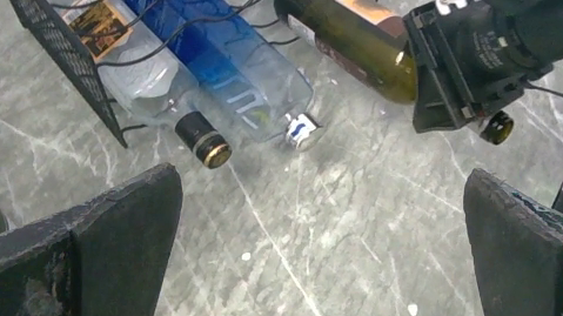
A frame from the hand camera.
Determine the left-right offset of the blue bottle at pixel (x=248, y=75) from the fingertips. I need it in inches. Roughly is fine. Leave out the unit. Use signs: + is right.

-3

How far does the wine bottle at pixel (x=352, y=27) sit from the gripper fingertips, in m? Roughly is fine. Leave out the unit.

0.36

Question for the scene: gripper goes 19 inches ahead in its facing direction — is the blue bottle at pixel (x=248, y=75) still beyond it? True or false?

False.

